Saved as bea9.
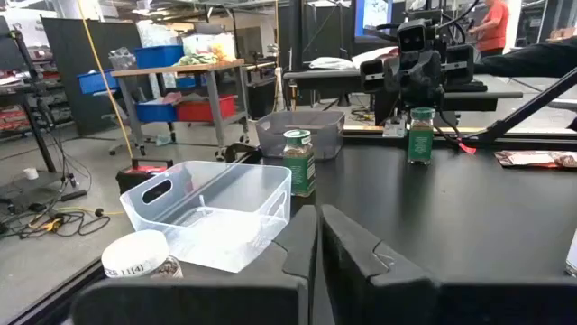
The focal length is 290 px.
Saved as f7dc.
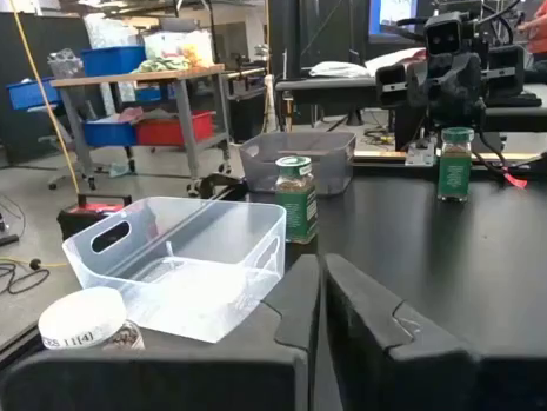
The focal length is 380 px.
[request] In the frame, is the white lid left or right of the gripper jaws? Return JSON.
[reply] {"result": "left"}
